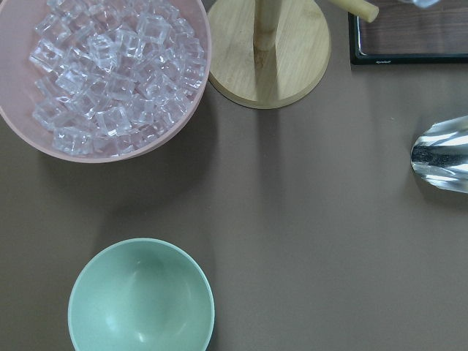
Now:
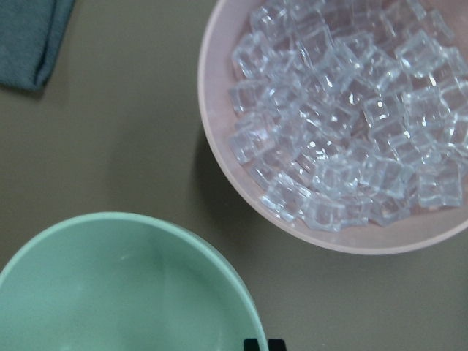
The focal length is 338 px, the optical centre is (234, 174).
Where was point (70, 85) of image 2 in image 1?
out of view
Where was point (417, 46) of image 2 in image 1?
[150, 23]
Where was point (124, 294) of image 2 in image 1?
out of view
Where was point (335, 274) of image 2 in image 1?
[162, 200]
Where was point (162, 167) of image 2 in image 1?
[18, 155]
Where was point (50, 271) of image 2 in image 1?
out of view
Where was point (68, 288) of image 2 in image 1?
out of view
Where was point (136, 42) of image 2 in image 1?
out of view
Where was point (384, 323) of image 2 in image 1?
[206, 226]
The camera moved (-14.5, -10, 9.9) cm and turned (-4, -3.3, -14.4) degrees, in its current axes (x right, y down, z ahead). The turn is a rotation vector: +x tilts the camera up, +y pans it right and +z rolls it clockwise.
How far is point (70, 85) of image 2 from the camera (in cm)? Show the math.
Match in image 1: out of view, so can't triangulate
Depth ≈ 30.0 cm
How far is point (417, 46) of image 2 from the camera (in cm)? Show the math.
Match in image 1: (150, 23)
Lens distortion: small
Without the rotation = (150, 23) rotated by (4, 3.3, 14.4) degrees = (212, -19)
Shift in x = 212 - 417 = -205 px
Pixels from centre = 212 - 234 = -22 px
Depth = (focal length · move right - pixels from centre · move ahead) / shift = (338 · (-14.5) - (-22) · 9.9) / (-205) = (-4901 - (-217.8)) / (-205) = -4683.2 / (-205) = 22.8 cm
